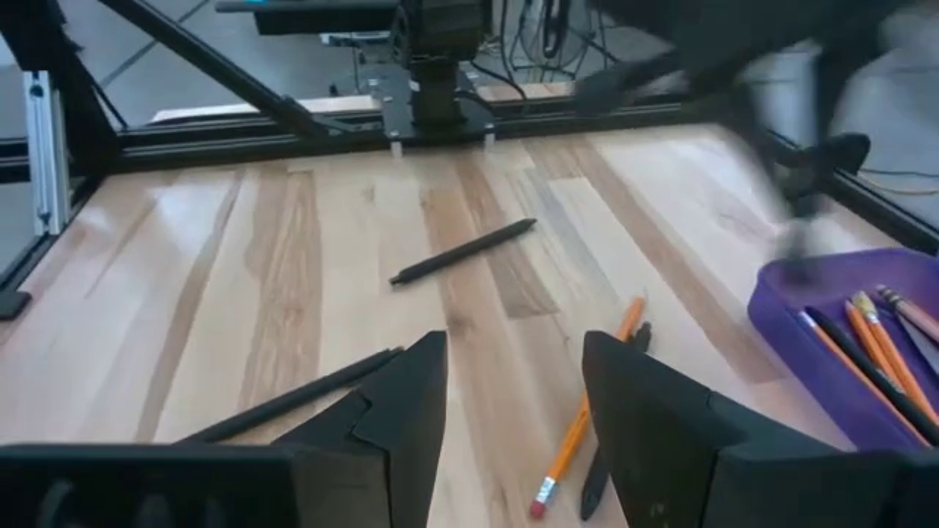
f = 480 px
Prompt: Distance between end-effector fingertips and the orange pencil seen at (634,314)? Answer in a sentence.
Response: The Euclidean distance from the gripper fingertips to the orange pencil seen at (634,314) is 252 mm.

